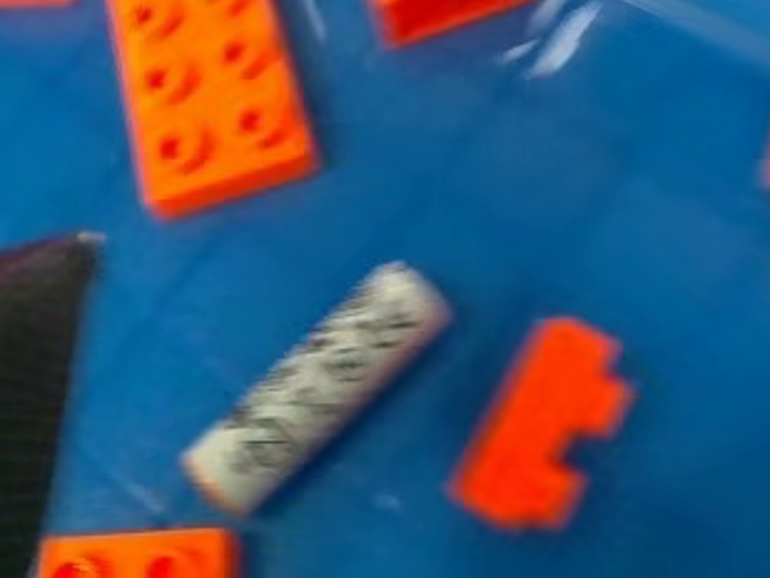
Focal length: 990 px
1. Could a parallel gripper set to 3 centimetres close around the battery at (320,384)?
yes
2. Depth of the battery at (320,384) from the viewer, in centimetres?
The battery at (320,384) sits about 15.8 centimetres away.
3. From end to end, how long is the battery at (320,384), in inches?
close to 2.0 inches
